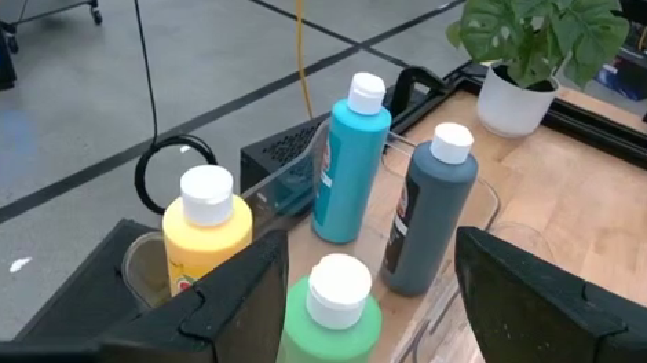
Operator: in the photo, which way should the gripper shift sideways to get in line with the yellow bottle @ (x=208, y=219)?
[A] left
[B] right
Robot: [A]
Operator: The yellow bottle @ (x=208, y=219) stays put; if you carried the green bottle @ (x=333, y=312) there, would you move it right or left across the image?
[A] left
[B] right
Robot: [A]
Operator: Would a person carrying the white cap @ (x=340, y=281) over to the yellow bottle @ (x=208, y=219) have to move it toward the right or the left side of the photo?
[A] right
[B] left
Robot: [B]
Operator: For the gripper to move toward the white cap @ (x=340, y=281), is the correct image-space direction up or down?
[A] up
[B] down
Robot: [B]
